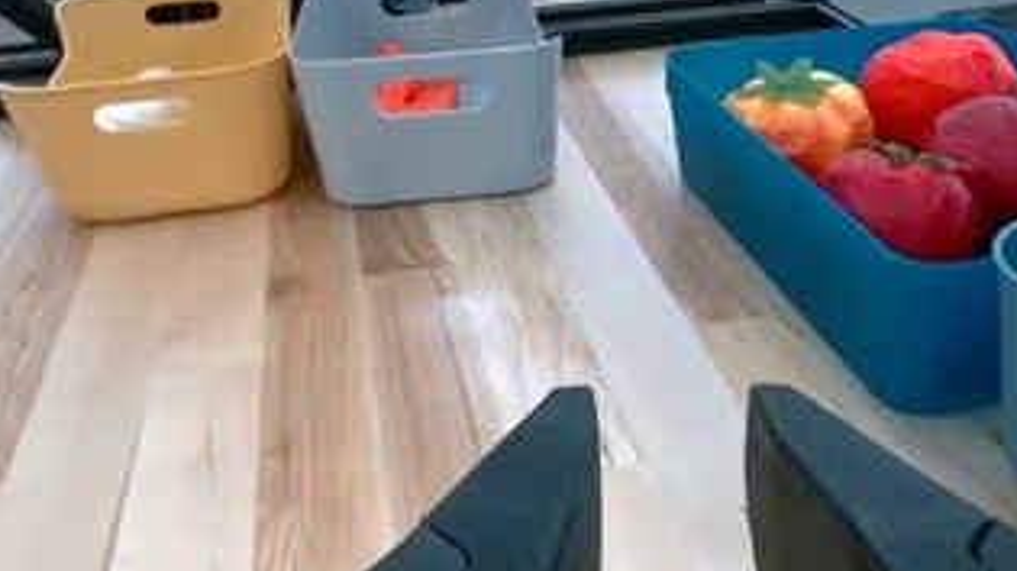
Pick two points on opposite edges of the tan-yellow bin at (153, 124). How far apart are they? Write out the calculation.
Real size ≈ 13.4 cm
Edge pixels: (6, 112), (290, 89)
Apparent size = √((290 − 6)² + (112 − 89)²) = 285 px
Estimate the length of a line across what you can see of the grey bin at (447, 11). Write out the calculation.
Real size ≈ 12.7 cm
Edge pixels: (300, 94), (558, 72)
Apparent size = √((558 − 300)² + (94 − 72)²) = 259 px
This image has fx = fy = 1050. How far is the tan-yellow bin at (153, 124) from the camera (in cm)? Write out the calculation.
Distance = focal length × real size / apparent size = 1050 × 13.4 / 285 = 49.4 cm
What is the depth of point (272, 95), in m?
0.536
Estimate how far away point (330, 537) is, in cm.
33.3
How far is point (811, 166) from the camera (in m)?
0.478
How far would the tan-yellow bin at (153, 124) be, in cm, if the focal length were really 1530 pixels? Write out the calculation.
Distance = focal length × real size / apparent size = 1530 × 13.4 / 285 = 71.9 cm
